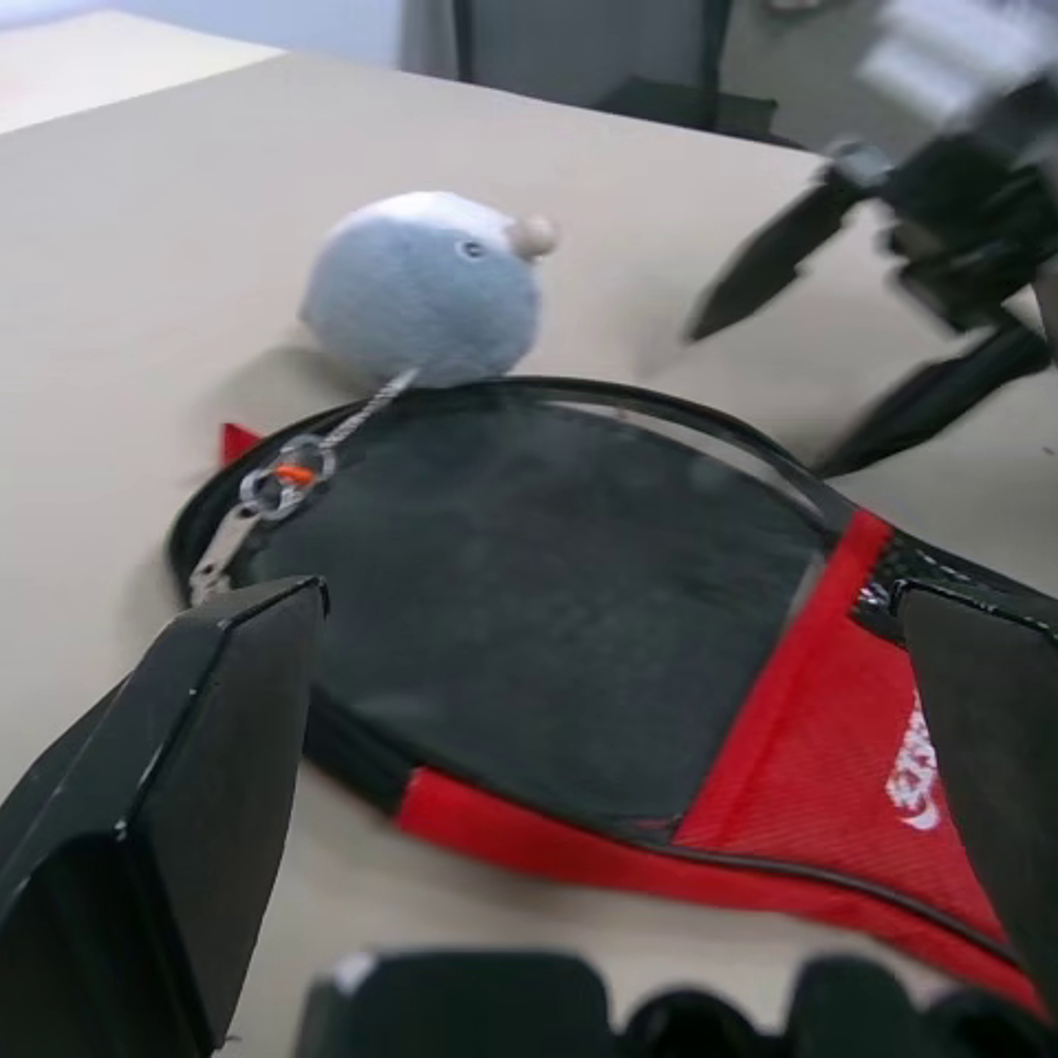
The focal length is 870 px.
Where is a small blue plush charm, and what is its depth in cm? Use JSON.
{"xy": [422, 285], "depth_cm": 27.5}
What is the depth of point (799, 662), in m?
0.218
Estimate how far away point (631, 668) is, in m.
0.215
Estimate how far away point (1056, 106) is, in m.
0.215
